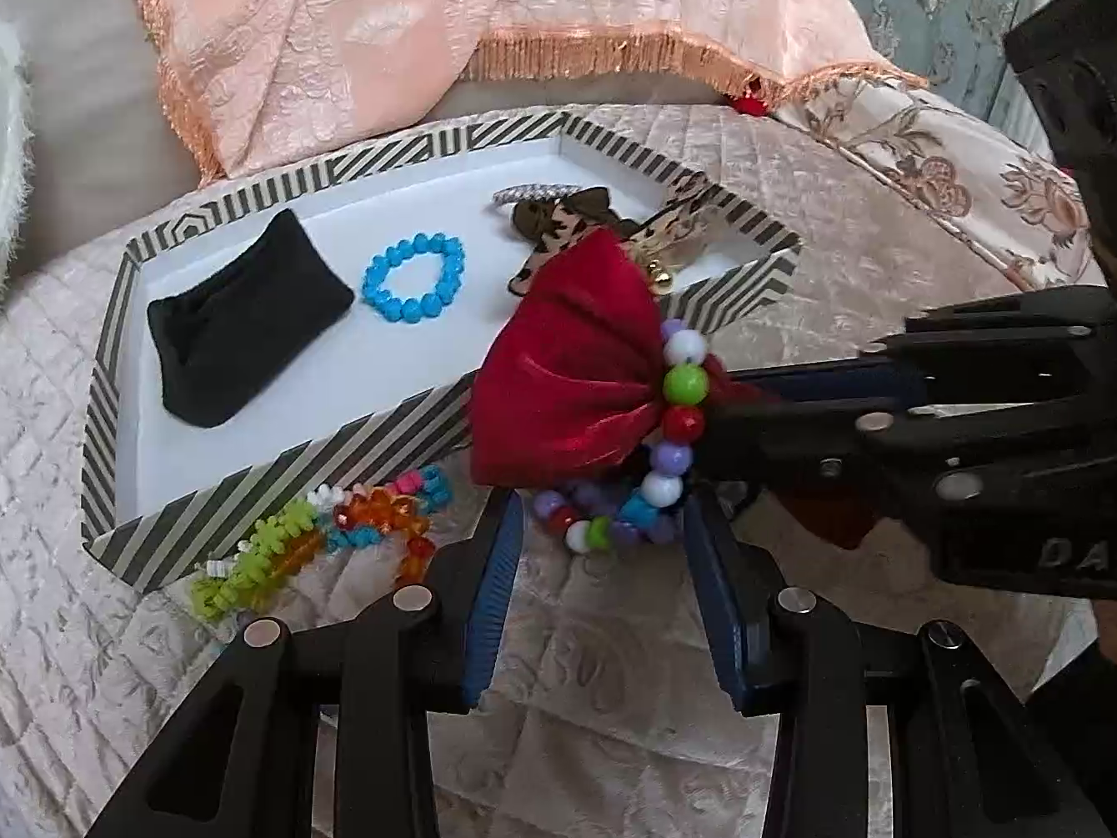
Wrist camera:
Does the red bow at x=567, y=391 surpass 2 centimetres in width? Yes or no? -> Yes.
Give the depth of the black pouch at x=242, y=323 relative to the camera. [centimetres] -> 16.4 centimetres.
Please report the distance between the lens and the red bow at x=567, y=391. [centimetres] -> 11.7 centimetres.
